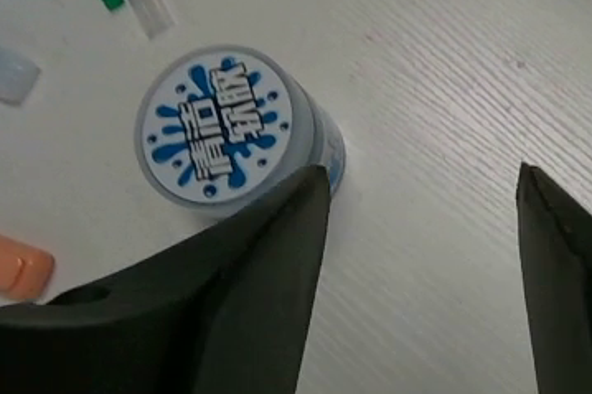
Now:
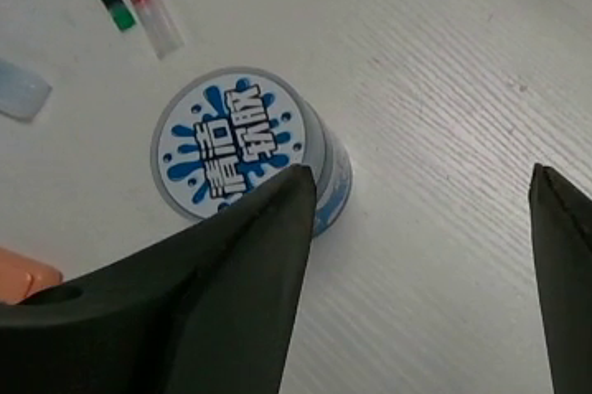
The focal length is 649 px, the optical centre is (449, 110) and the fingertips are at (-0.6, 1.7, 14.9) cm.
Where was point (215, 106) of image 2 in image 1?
[200, 85]
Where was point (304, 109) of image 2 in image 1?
[291, 88]
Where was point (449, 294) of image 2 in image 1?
[445, 275]
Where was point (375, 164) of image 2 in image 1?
[369, 143]
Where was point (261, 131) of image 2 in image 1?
[247, 110]
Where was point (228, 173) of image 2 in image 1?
[214, 154]
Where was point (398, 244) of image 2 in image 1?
[393, 225]
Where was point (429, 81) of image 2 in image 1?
[424, 58]
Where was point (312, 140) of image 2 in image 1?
[299, 120]
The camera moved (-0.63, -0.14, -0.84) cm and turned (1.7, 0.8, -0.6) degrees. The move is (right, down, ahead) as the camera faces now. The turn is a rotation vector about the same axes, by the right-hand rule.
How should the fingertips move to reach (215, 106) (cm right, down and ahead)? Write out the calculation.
Match in image 1: (200, 85)
Lens distortion: small
Corrected for the turn = (200, 85) rotated by (-1.7, -0.8, 0.6) degrees = (190, 102)
Shift in x = 190 - 215 = -25 px
Pixels from centre = 190 - 449 = -259 px
Depth = (focal length * move right - pixels from centre * move ahead) / shift = (649 * (-0.63) - (-259) * (-0.84)) / (-25) = (-408.87 - 217.56) / (-25) = -626.43 / (-25) = 25.1 cm
Right of the camera = (x - centre x) * depth / focal length = (215 - 449) * 25.1 / 649 = -9.0 cm
Down from the camera = (y - centre y) * depth / focal length = (106 - 110) * 25.1 / 649 = -0.2 cm
Offset = (right, down, depth) - fingertips = (-9.0, -0.2, 25.1) - (-0.6, 1.7, 14.9) = (-8.4, -1.9, 10.2) cm
Between the fingers? no
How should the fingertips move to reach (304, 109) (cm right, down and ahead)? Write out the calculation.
Match in image 1: (291, 88)
Lens distortion: small
Corrected for the turn = (291, 88) rotated by (-1.7, -0.8, 0.6) degrees = (282, 106)
Shift in x = 282 - 304 = -22 px
Pixels from centre = 282 - 449 = -167 px
Depth = (focal length * move right - pixels from centre * move ahead) / shift = (649 * (-0.63) - (-167) * (-0.84)) / (-22) = (-408.87 - 140.28) / (-22) = -549.15 / (-22) = 25.0 cm
Right of the camera = (x - centre x) * depth / focal length = (304 - 449) * 25.0 / 649 = -5.6 cm
Down from the camera = (y - centre y) * depth / focal length = (109 - 110) * 25.0 / 649 = 0.0 cm
Offset = (right, down, depth) - fingertips = (-5.6, 0.0, 25.0) - (-0.6, 1.7, 14.9) = (-5.0, -1.7, 10.1) cm
Between the fingers? no
